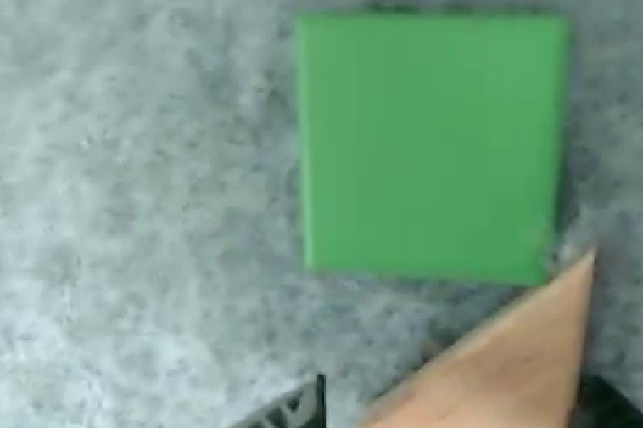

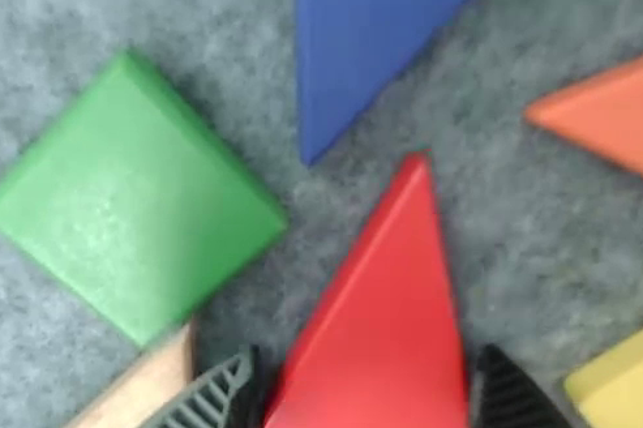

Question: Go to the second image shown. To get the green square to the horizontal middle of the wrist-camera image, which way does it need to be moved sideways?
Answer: Right

